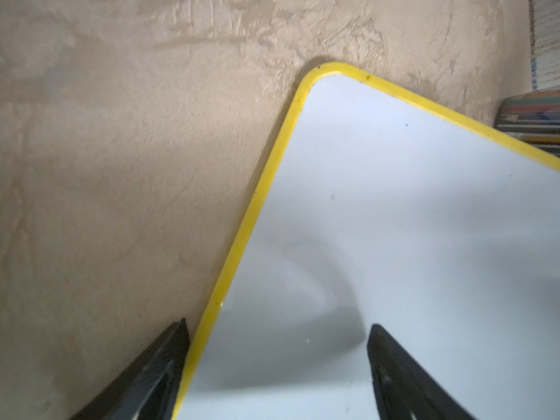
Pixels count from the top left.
### Give the horizontal offset in the image from the fingertips to the yellow-rimmed whiteboard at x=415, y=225. Give it in metres. Reply in plain English.
The TCP must translate sideways to align with the yellow-rimmed whiteboard, by 0.062 metres to the right.

### What is the projected distance from the fingertips to the yellow-rimmed whiteboard along the approach direction in metres? Reply in plain English.
Moving straight along its axis, the tool tip reaches the level of the yellow-rimmed whiteboard after 0.028 metres.

### In the wrist cam view, is the yellow-rimmed whiteboard up or down from where the gripper points, and by how much in metres? Reply in plain English.
According to the wrist camera, the yellow-rimmed whiteboard sits relative to the claw's center line at 0.032 metres up.

